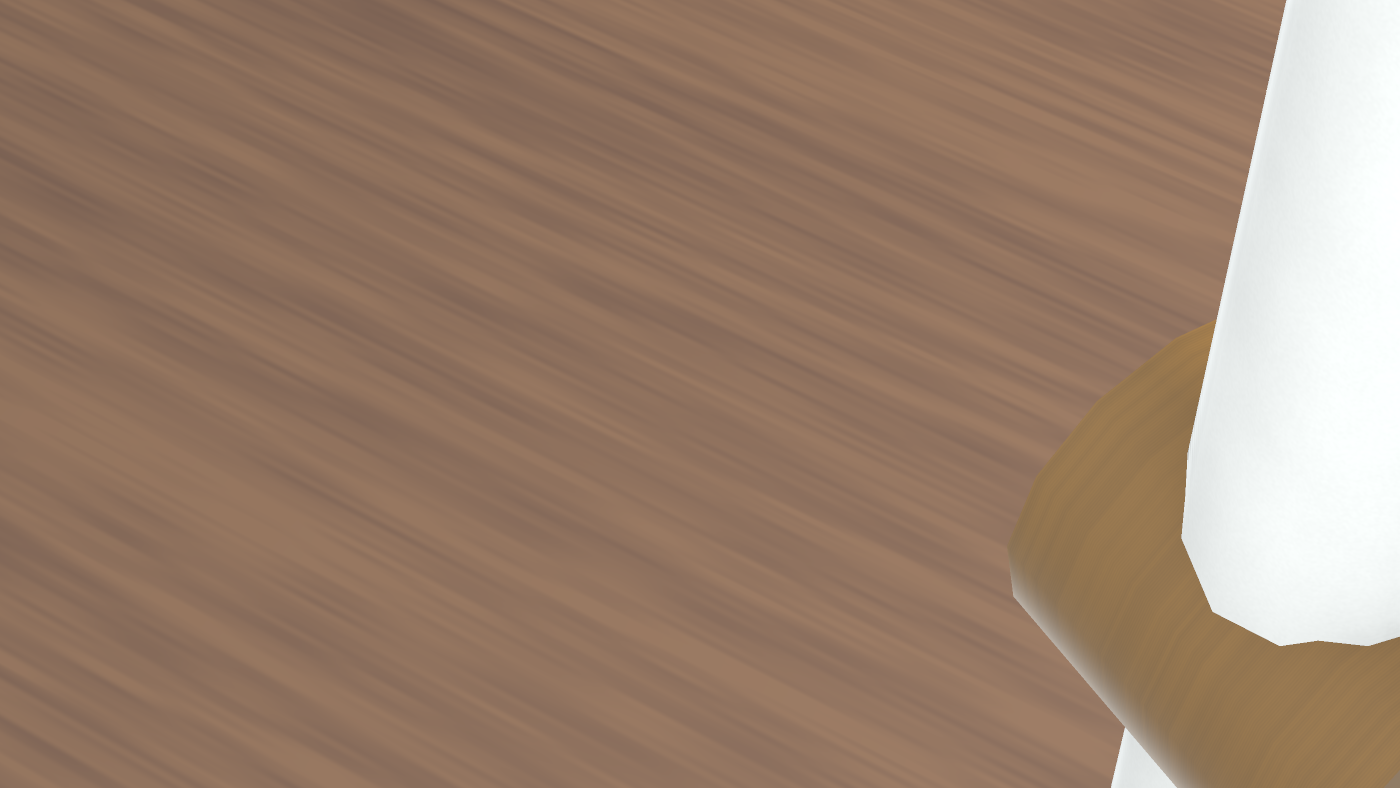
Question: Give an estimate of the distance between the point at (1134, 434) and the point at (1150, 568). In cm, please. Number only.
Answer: 2.3

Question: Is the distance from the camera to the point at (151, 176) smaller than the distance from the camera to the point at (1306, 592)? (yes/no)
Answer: No

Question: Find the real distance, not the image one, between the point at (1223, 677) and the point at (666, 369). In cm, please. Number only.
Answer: 29.5

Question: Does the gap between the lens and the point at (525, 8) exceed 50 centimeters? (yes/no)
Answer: Yes

